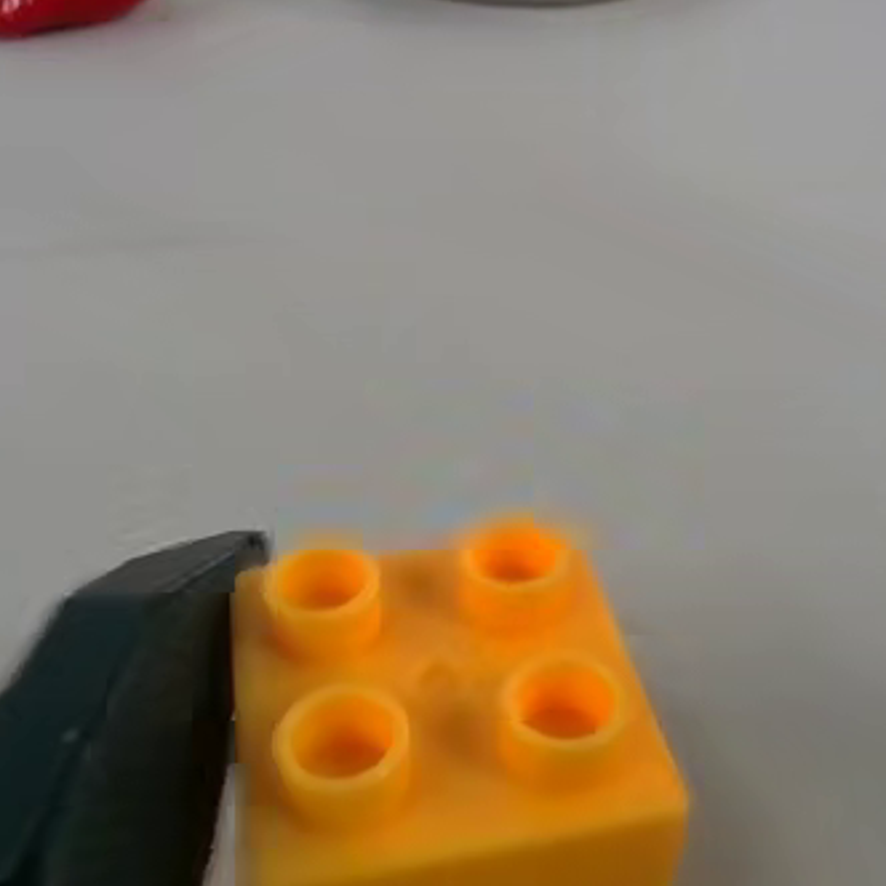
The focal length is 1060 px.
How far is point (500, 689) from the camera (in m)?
0.090
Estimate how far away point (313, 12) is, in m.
0.376
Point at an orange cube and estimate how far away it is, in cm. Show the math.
Position in the image: (465, 815)
Edges: (240, 847), (667, 750)
Apparent size = √((667 - 240)² + (847 - 750)²) = 438 px
Real size ≈ 3.4 cm
Distance = focal length × real size / apparent size = 1060 × 3.4 / 438 = 8.2 cm
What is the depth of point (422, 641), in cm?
9.4
